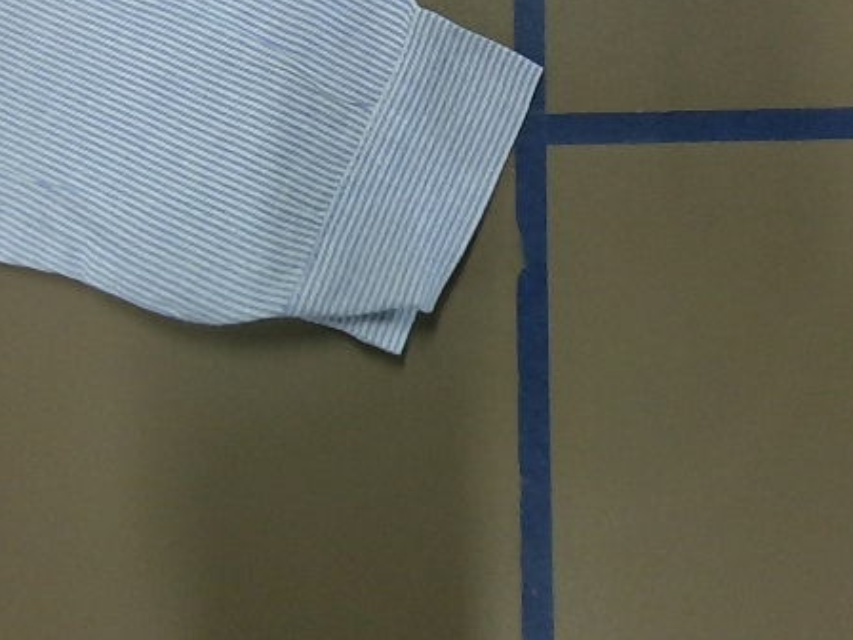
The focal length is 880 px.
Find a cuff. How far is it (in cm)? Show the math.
Position in the image: (425, 168)
Opposite edges: (352, 332), (483, 38)
Size in the image = √((483 - 352)² + (332 - 38)²) = 322 px
True size ≈ 10.1 cm
Depth = focal length × true size / size in the image = 880 × 10.1 / 322 = 27.6 cm
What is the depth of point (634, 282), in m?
0.274
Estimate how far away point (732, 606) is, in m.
0.266
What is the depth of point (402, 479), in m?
0.275
